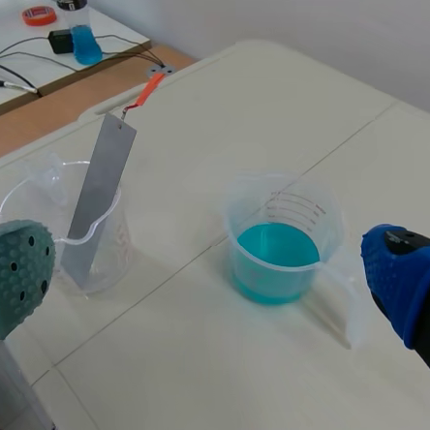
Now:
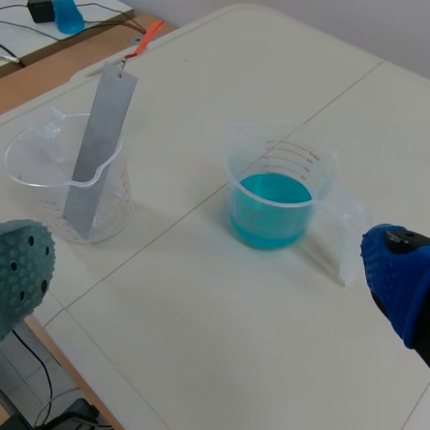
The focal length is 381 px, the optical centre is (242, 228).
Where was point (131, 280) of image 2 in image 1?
[126, 335]
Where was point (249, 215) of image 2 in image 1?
[249, 273]
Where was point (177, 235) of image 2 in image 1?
[176, 287]
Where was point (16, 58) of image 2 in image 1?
[35, 89]
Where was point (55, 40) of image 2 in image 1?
[73, 70]
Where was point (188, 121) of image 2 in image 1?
[194, 162]
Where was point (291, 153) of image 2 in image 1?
[296, 205]
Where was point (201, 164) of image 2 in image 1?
[205, 208]
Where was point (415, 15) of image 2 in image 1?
out of view
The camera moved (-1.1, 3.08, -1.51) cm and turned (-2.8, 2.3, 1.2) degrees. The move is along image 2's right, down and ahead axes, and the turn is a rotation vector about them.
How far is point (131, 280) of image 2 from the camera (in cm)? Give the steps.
In image 1: (126, 335)
Lens distortion: small
Without the rotation = (126, 335) rotated by (2.8, -2.3, -1.2) degrees = (113, 319)
Shift in y = 319 − 280 = 39 px
Pixels from centre = 319 − 228 = 91 px
Depth = (focal length × move down − pixels from centre × move ahead) / shift = (381 × 3.08 − 91 × (-1.51)) / 39 = (1173.48 − (-137.41)) / 39 = 1310.89 / 39 = 33.6 cm
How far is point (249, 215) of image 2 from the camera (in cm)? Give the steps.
In image 1: (249, 273)
Lens distortion: small
Without the rotation = (249, 273) rotated by (2.8, -2.3, -1.2) degrees = (234, 254)
Shift in y = 254 − 215 = 39 px
Pixels from centre = 254 − 228 = 26 px
Depth = (focal length × move down − pixels from centre × move ahead) / shift = (381 × 3.08 − 26 × (-1.51)) / 39 = (1173.48 − (-39.26)) / 39 = 1212.74 / 39 = 31.1 cm
